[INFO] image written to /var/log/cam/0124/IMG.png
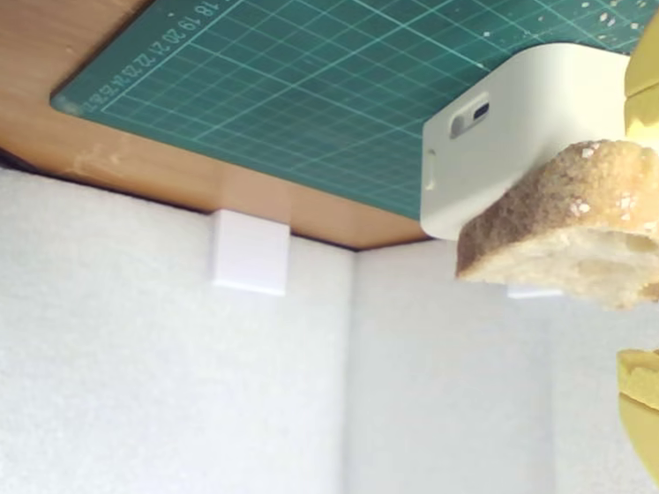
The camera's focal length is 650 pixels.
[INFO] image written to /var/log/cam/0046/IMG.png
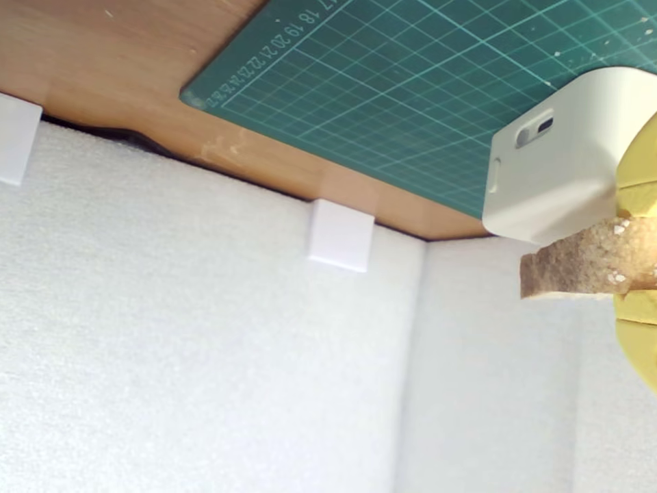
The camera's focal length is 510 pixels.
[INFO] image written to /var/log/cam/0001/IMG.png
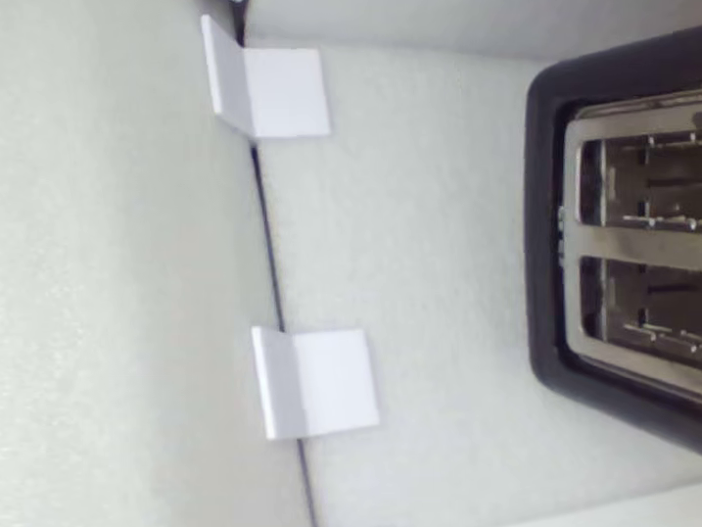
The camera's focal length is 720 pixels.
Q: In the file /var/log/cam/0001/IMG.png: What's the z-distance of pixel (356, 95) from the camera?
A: ~0.562 metres
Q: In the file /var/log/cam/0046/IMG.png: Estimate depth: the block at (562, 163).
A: ~0.242 metres
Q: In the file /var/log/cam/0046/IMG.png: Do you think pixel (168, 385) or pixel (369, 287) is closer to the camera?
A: pixel (168, 385)
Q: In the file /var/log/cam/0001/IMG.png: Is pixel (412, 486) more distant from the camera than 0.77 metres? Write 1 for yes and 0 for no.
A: 0
